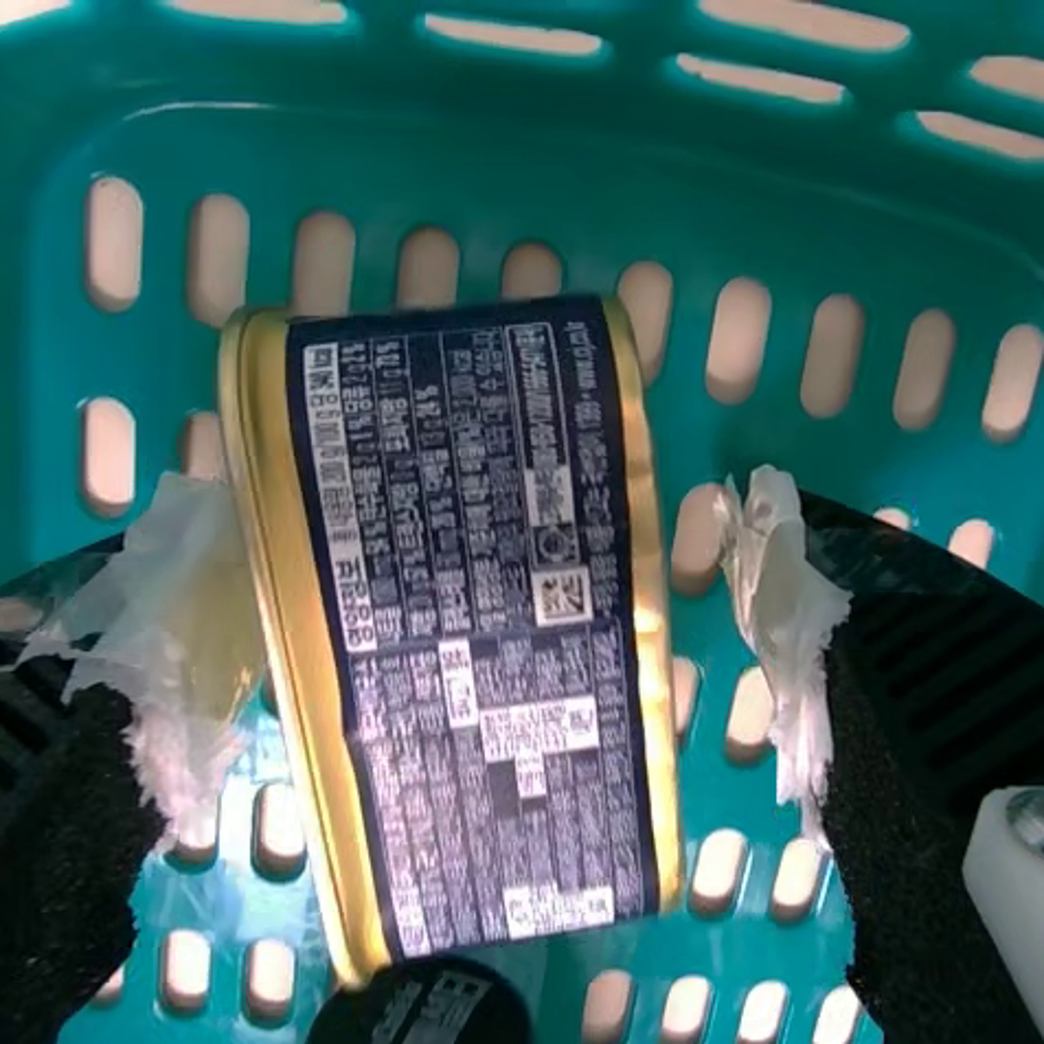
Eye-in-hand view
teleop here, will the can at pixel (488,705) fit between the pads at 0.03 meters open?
No
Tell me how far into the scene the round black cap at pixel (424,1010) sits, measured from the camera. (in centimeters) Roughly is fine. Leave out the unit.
15
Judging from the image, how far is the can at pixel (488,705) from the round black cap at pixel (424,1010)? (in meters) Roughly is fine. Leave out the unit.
0.08
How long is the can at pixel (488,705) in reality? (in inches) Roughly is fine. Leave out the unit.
3
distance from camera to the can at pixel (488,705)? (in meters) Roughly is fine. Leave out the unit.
0.11
